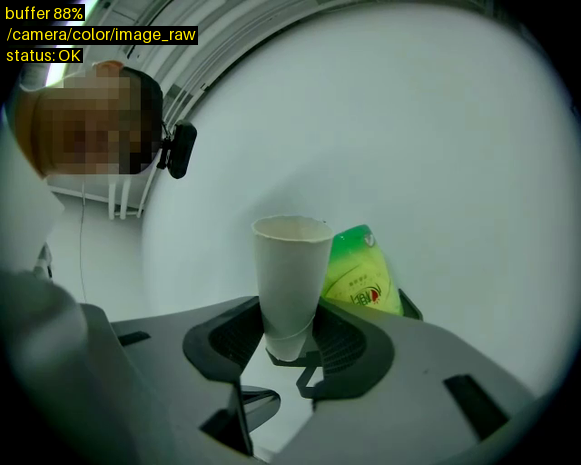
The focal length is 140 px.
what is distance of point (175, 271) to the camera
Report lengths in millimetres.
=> Around 461 mm
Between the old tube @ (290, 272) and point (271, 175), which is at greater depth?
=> Point (271, 175)
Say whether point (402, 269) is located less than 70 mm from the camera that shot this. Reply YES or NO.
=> NO
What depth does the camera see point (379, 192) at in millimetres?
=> Around 180 mm
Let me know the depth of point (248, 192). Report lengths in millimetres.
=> Around 293 mm
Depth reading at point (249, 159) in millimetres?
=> Around 305 mm
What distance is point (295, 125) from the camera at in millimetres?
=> Around 256 mm
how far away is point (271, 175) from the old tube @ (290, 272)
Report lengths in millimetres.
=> Around 247 mm
